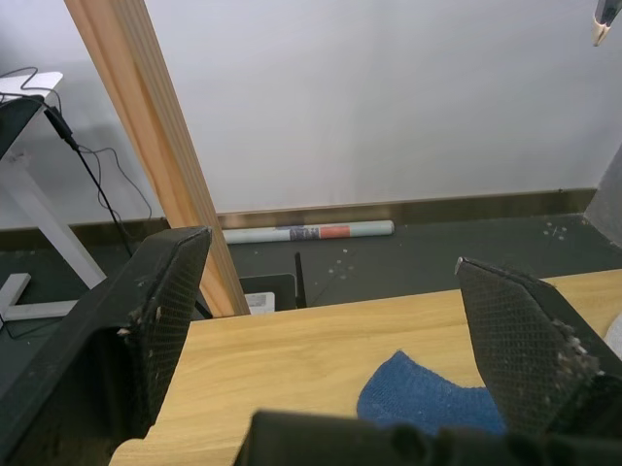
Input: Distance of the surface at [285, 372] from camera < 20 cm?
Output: No
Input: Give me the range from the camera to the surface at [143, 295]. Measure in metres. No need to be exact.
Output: 0.06 m
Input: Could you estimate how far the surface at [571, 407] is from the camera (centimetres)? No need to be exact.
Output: 6 cm
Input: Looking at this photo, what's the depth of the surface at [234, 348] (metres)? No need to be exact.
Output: 0.30 m
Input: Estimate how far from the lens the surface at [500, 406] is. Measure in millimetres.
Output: 81 mm
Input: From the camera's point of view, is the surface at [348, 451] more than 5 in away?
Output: No
